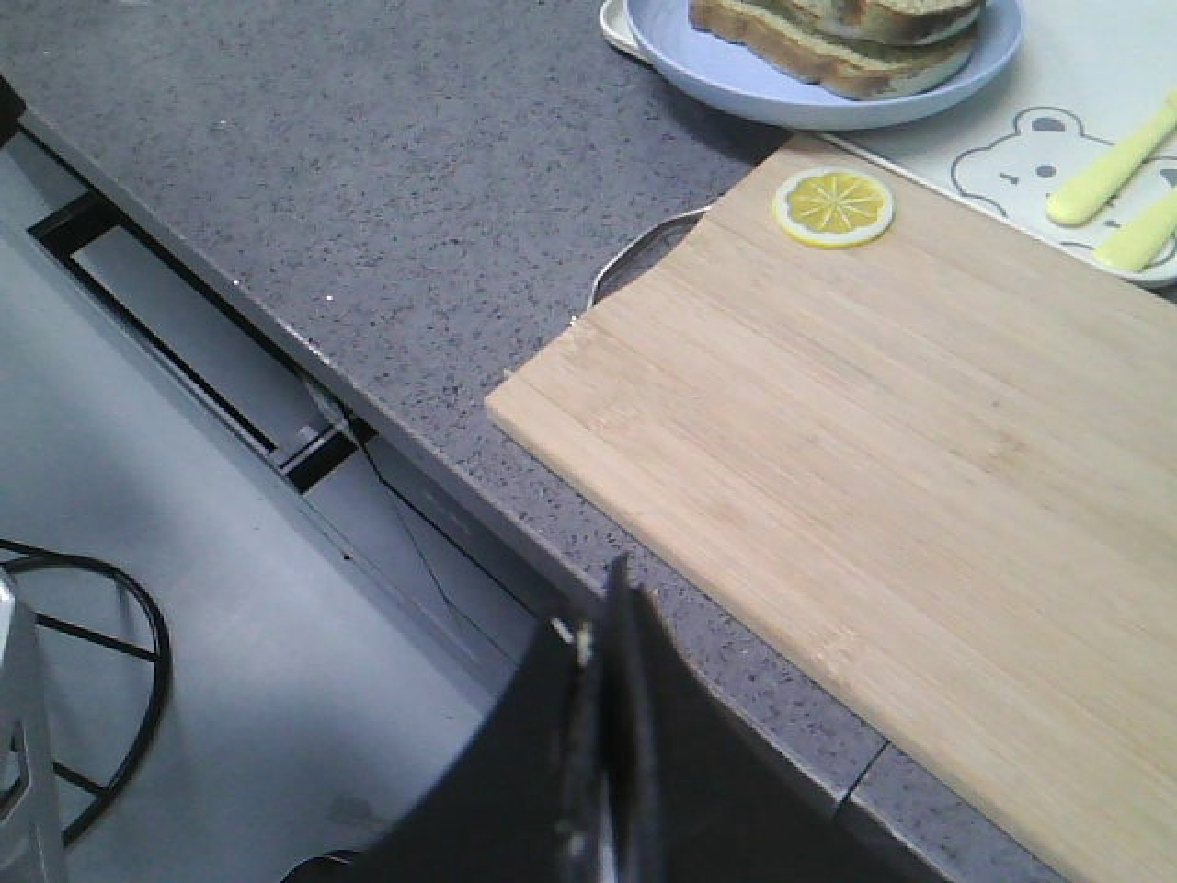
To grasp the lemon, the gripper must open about 57 millimetres.
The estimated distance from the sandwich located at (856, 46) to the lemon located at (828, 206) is 106 millimetres.
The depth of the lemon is 453 millimetres.
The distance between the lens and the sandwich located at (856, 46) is 492 millimetres.
